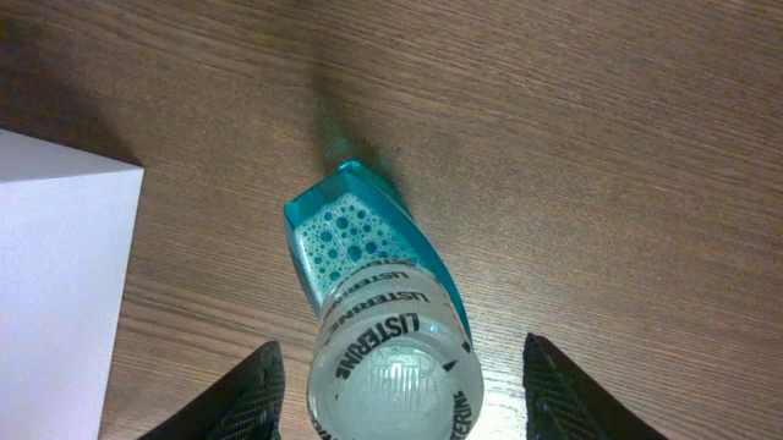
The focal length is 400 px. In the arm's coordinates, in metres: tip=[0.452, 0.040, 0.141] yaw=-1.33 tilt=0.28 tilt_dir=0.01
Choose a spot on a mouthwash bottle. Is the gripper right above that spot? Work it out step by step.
Mouthwash bottle: at (366, 264)
Spot straight below the gripper: (387, 364)
Gap right in the image ≈ -0.005 m
Gap up in the image ≈ 0.025 m
Image right, in the arm's axes = (cos(yaw), sin(yaw)) = (cos(-1.33), sin(-1.33)) = (0.238, -0.971)
Image up, in the arm's axes = (-sin(yaw), cos(yaw)) = (0.971, 0.238)
Move = gap right × image right + gap up × image up = -0.005 × (0.238, -0.971) + 0.025 × (0.971, 0.238) = (0.023, 0.011) m
Goal = tip + move = (0.452, 0.040) + (0.023, 0.011) = (0.475, 0.051) m
Distance to move = √(0.023² + 0.011²) = 0.025 m
Lined up (within 0.02 m)? 0.025 ≥ 0.02, so no
